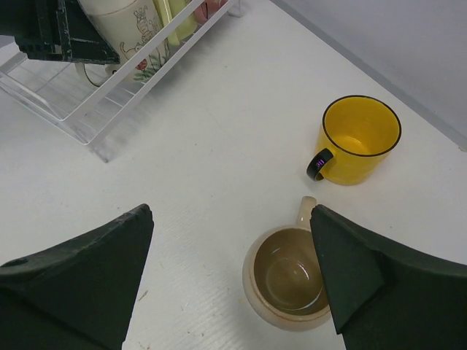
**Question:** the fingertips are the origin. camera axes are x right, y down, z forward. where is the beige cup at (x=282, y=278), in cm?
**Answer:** [5.8, 10.3, 18.5]

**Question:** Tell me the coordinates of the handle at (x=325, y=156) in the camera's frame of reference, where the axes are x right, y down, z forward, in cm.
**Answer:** [10.3, -2.4, 32.4]

